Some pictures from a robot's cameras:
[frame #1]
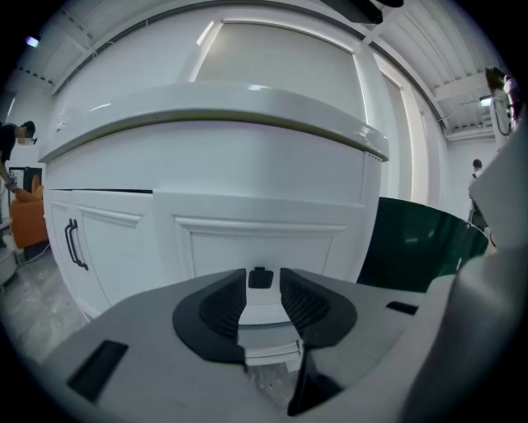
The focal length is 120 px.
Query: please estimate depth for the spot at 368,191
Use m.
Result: 0.165 m
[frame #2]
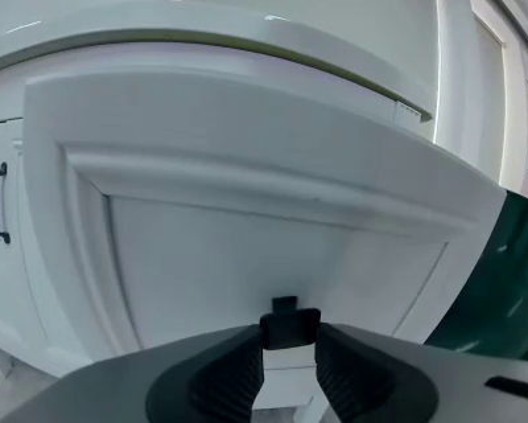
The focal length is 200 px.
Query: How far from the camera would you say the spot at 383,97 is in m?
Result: 0.226 m
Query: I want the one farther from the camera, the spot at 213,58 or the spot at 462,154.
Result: The spot at 462,154
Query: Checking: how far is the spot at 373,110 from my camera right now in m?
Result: 0.226 m
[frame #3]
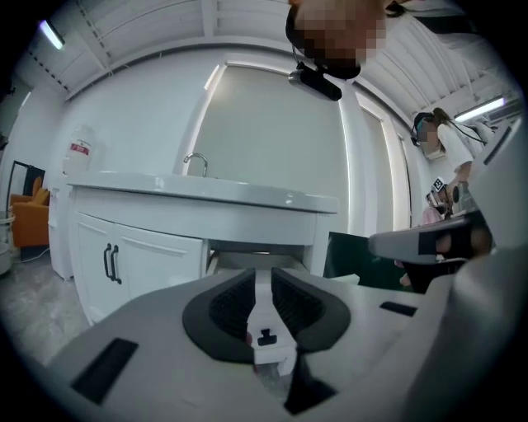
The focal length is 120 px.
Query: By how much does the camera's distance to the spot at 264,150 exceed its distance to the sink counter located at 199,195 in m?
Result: 0.714 m
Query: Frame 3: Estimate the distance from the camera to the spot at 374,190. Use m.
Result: 1.010 m
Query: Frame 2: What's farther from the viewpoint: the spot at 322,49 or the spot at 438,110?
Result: The spot at 438,110
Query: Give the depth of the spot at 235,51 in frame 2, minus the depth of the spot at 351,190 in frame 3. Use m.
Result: -0.894 m
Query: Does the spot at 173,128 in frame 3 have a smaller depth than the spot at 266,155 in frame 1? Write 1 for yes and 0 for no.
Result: 0
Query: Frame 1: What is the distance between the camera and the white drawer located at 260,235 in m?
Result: 0.150 m
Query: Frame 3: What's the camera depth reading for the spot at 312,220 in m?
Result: 0.324 m
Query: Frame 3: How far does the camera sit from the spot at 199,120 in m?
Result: 0.869 m
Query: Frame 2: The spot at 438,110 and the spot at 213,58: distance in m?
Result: 1.342 m
